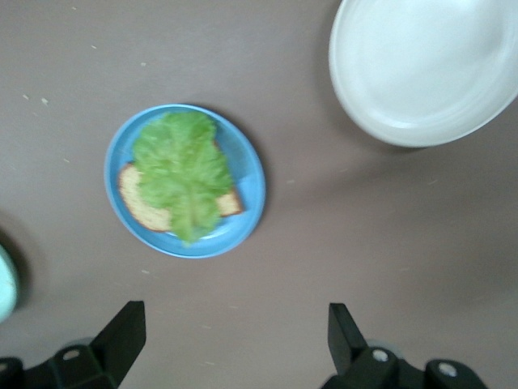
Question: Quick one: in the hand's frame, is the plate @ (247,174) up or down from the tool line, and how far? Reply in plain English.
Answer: The up/down offset of the plate @ (247,174) from the tool axis, in the gripper's own frame, is 6 cm up.

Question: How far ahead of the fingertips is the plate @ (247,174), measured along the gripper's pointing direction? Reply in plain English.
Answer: Along the tool axis, the plate @ (247,174) sits beyond the tool tip by 22 cm.

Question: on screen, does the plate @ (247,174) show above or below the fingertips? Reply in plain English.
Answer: The plate @ (247,174) appears above the fingertips in the picture.

